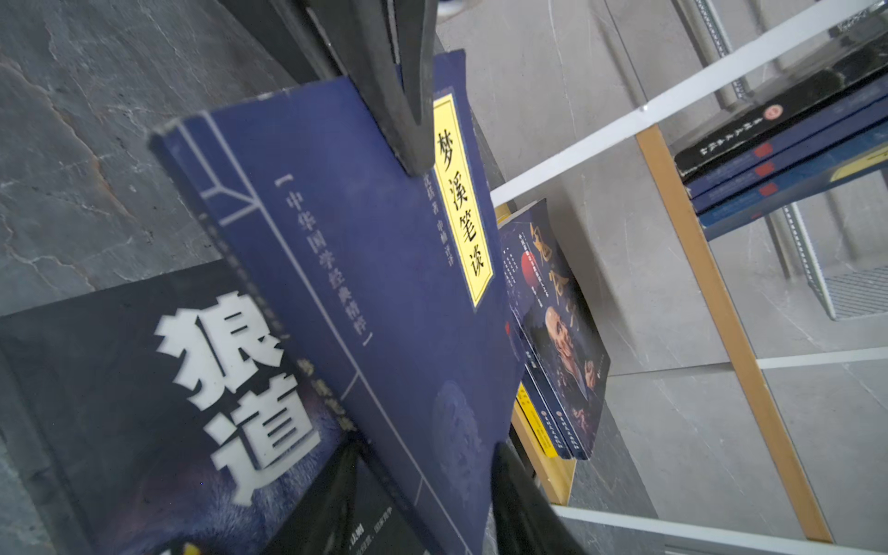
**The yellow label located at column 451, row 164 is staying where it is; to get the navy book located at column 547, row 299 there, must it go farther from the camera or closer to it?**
closer

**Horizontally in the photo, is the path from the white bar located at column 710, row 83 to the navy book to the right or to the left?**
left

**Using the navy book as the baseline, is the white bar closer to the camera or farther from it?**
closer

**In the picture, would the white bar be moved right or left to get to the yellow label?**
left

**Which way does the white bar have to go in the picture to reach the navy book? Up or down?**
down

